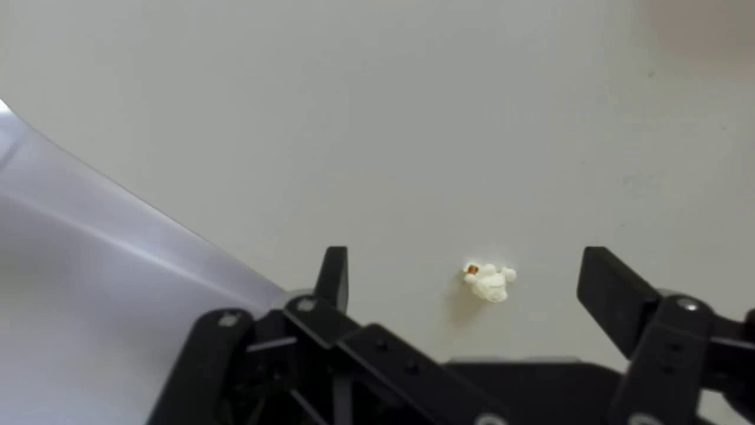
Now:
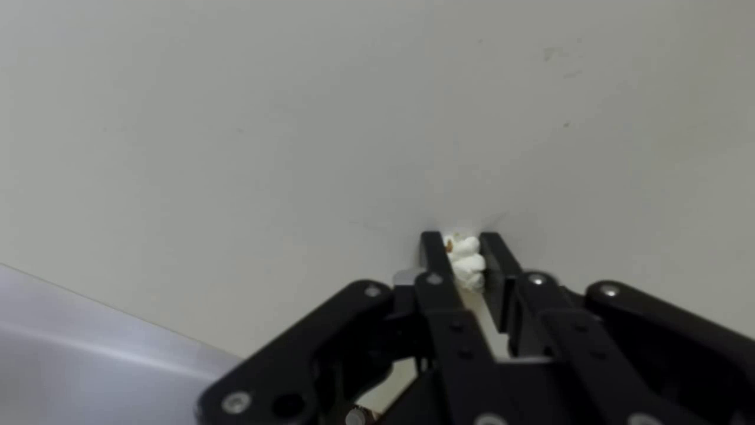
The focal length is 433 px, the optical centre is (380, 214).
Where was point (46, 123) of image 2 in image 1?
[245, 147]
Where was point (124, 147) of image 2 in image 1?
[297, 175]
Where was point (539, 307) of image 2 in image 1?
on the gripper
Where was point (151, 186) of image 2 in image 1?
[307, 204]
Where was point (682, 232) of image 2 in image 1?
hidden
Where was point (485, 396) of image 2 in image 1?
on the gripper
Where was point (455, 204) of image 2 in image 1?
[522, 262]
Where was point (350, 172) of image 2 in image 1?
[456, 226]
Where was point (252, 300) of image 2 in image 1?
[352, 292]
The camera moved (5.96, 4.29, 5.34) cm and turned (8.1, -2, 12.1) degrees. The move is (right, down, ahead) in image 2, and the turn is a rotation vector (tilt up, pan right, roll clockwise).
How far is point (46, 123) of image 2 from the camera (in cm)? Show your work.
Same point in image 1: (245, 147)
Lens distortion: small
With the camera's turn undone = (245, 147) rotated by (-8.1, 2, -12.1) degrees = (258, 236)
Parallax in x = 258 - 46 = 212 px
Pixels from centre = 258 - 380 = -122 px
Depth = (focal length * move right - pixels from centre * move ahead) / parallax = (433 * 5.96 - (-122) * 5.34) / 212 = (2580.68 - (-651.48)) / 212 = 3232.16 / 212 = 15.2 cm
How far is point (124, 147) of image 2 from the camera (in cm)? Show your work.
Same point in image 1: (297, 175)
Lens distortion: small
With the camera's turn undone = (297, 175) rotated by (-8.1, 2, -12.1) degrees = (313, 253)
Parallax in x = 313 - 124 = 189 px
Pixels from centre = 313 - 380 = -67 px
Depth = (focal length * move right - pixels from centre * move ahead) / parallax = (433 * 5.96 - (-67) * 5.34) / 189 = (2580.68 - (-357.78)) / 189 = 2938.46 / 189 = 15.5 cm
